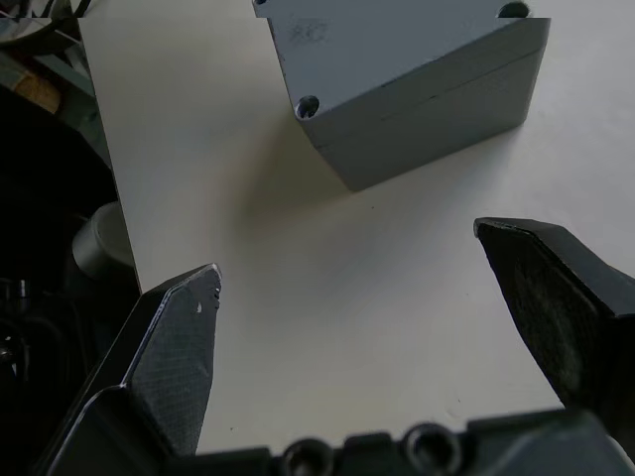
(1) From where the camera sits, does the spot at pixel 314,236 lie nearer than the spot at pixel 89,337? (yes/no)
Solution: Yes
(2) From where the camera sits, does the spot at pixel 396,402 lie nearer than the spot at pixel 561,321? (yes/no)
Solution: No
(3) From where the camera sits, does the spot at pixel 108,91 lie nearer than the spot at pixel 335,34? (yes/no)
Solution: No
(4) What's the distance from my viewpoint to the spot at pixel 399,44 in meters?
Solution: 0.115
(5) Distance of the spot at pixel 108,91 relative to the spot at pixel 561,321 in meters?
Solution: 0.290
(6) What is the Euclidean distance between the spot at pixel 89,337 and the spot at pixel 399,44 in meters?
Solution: 0.308
